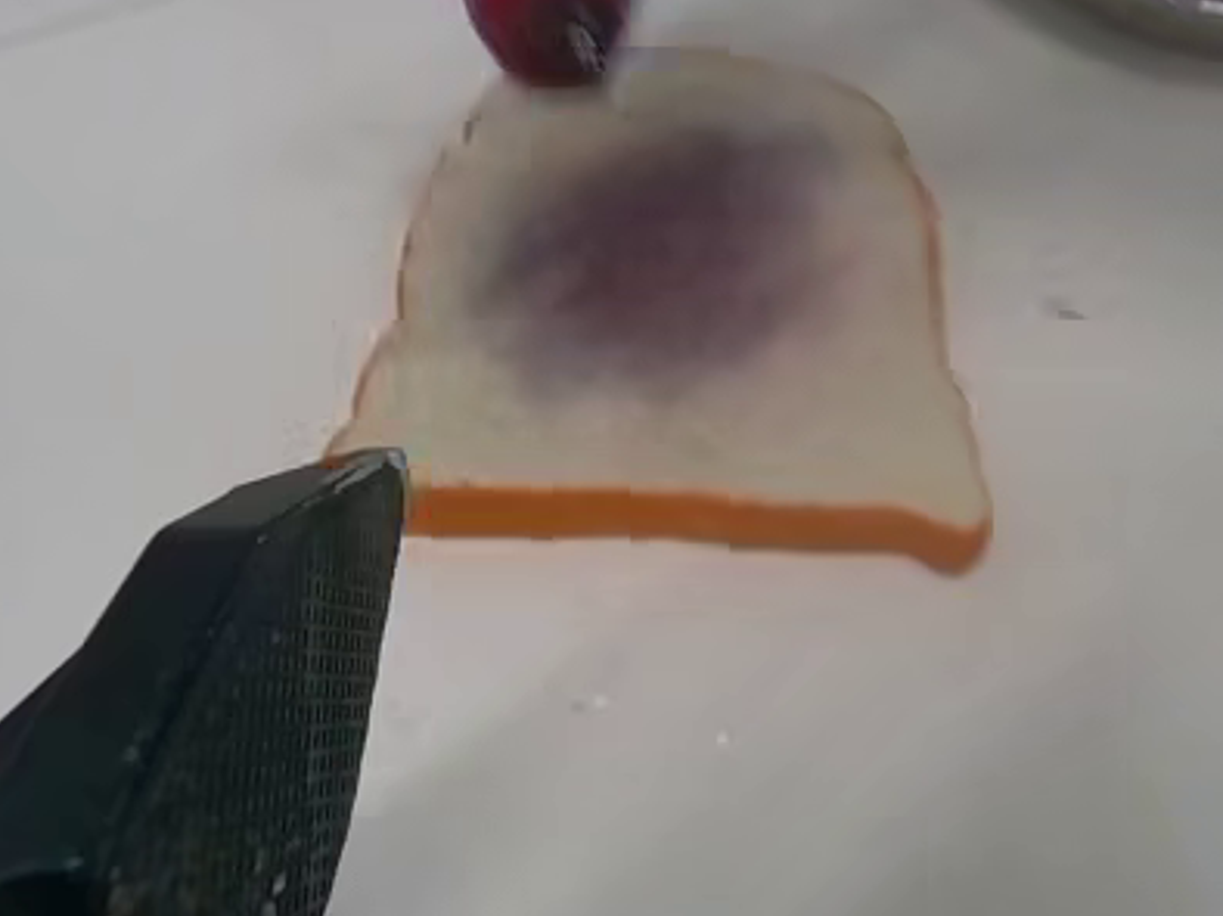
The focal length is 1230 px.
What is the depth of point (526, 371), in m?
0.21
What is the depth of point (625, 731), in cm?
17.6
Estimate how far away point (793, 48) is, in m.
0.31
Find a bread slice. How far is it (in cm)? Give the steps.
Pixel: (672, 324)
Edge pixels: (400, 281), (942, 319)
Span in the image = √((942 − 400)² + (319 − 281)²) = 543 px
Real span ≈ 9.9 cm
Distance = focal length × real span / span in the image = 1230 × 9.9 / 543 = 22.4 cm
